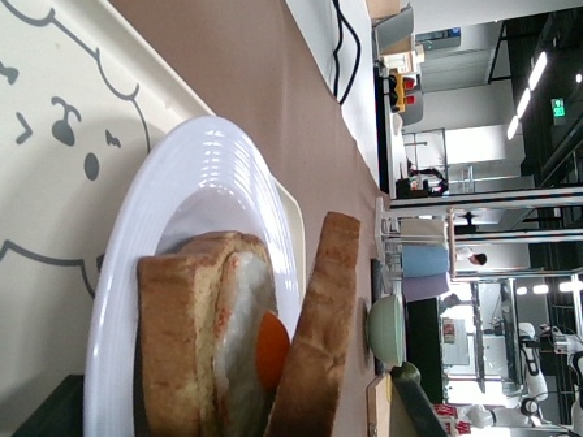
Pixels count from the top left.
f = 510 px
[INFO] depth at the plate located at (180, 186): 7 inches
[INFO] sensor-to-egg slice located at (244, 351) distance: 8 inches
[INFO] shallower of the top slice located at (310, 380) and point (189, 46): the top slice located at (310, 380)
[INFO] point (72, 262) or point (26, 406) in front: point (26, 406)
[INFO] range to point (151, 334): 6 inches
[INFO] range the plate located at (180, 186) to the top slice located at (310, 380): 3 inches
